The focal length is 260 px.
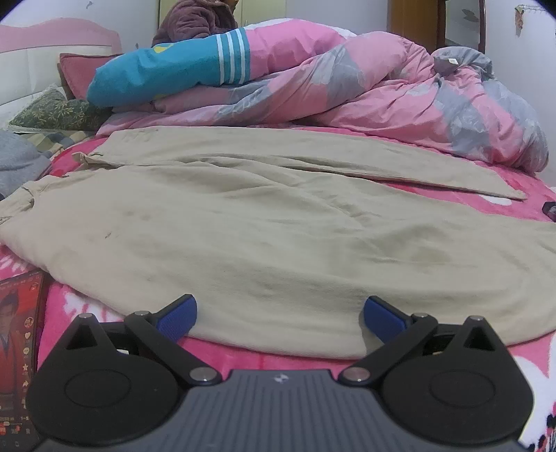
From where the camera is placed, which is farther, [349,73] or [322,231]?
[349,73]

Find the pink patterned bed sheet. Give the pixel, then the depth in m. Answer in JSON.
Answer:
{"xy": [243, 351], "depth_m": 0.130}

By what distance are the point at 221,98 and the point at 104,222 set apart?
459 mm

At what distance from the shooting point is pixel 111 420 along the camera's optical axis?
3.6 centimetres

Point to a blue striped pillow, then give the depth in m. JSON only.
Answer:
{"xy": [166, 70], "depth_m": 0.474}

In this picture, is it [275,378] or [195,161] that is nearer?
[275,378]

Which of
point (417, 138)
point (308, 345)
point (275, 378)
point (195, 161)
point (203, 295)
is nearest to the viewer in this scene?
point (275, 378)

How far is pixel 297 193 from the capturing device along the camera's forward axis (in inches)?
10.27

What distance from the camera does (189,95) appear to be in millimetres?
541

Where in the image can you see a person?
[197,19]

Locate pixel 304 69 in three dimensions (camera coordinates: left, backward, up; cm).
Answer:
(-5.9, -52.1, 40.1)

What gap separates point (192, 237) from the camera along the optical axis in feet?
0.672

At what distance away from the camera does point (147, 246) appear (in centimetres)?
19.2

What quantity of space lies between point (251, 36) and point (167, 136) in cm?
34.2

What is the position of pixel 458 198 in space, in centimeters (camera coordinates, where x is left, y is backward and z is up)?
(-27.7, -33.0, 6.2)

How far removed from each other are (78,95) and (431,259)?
1148mm

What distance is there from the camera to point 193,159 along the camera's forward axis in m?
0.318

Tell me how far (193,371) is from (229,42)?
0.661 meters

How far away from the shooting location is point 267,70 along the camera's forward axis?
551 mm

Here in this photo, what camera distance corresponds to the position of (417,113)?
1.783 ft

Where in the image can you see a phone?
(17, 347)
